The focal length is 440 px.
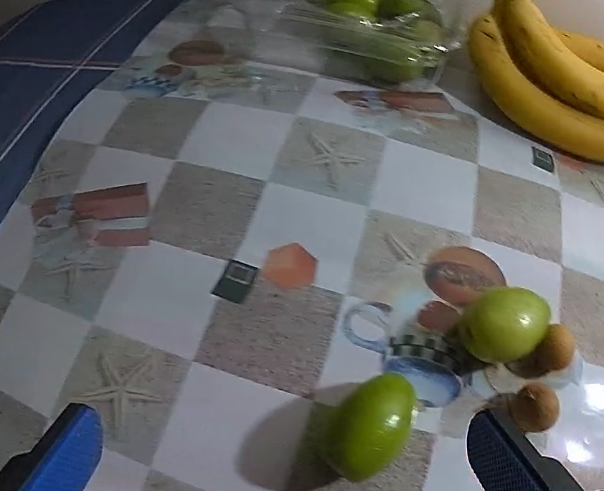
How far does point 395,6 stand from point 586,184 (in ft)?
0.757

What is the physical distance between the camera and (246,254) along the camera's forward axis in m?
0.261

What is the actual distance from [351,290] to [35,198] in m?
0.237

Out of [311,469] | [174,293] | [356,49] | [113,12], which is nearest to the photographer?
[311,469]

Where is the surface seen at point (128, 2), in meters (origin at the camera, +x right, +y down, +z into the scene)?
(-0.206, -0.301, 0.450)

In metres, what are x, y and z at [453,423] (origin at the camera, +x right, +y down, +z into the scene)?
(0.081, 0.092, 0.209)

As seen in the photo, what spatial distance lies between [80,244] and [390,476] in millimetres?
234

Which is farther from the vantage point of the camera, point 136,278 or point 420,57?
point 420,57

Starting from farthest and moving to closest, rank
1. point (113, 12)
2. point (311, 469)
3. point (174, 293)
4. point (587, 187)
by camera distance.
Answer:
point (113, 12)
point (587, 187)
point (174, 293)
point (311, 469)

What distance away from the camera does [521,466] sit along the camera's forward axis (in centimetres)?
7.9

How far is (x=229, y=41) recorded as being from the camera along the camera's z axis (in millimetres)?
383

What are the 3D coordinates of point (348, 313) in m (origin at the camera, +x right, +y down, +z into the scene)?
(0.026, 0.037, 0.242)

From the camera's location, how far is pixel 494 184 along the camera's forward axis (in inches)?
11.36

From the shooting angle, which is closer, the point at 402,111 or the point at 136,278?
the point at 136,278

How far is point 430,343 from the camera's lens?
0.763ft

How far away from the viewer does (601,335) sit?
23.1cm

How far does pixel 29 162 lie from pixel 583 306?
42.3 cm

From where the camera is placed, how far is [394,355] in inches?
9.02

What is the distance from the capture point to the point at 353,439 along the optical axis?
17.5 centimetres

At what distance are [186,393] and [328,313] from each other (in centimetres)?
8.8

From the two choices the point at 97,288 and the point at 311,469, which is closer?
the point at 311,469

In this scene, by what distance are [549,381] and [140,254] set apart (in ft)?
0.847

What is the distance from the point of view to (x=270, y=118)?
0.317 meters
